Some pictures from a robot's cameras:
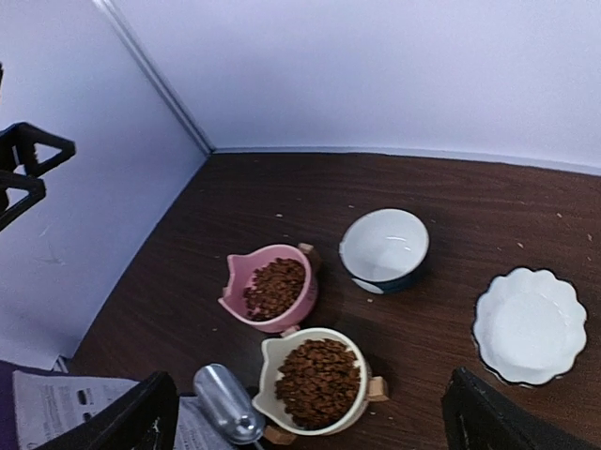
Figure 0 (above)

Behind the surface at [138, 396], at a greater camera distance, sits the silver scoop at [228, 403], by 28.3cm.
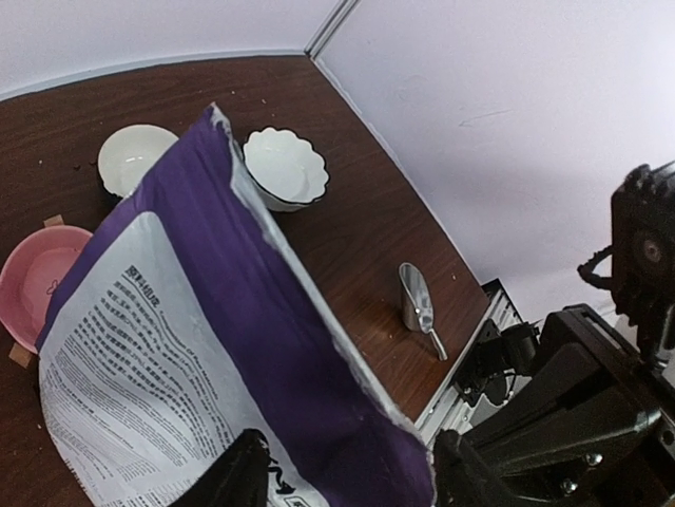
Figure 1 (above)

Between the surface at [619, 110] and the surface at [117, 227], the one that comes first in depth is the surface at [117, 227].
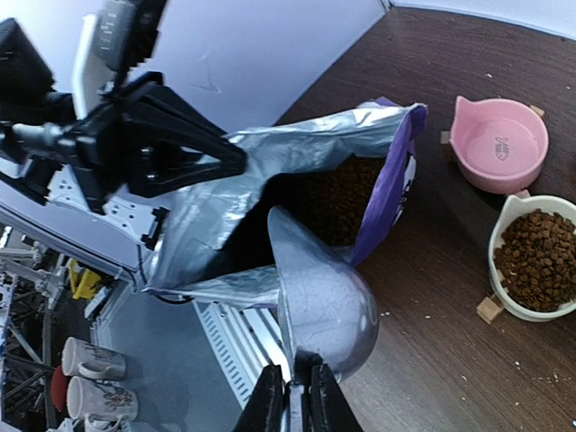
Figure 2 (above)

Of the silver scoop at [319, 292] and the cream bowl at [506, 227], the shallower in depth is the silver scoop.
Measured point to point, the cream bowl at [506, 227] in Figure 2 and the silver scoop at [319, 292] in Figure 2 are 28.4cm apart.
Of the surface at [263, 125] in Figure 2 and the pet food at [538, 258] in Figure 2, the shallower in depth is the pet food at [538, 258] in Figure 2.
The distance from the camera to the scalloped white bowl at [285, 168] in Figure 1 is 52.3cm.
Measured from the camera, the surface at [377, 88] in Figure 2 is 53.2cm away.
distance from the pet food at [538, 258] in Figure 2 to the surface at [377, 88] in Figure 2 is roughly 42.0cm
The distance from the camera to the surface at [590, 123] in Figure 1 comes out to 51.1cm.
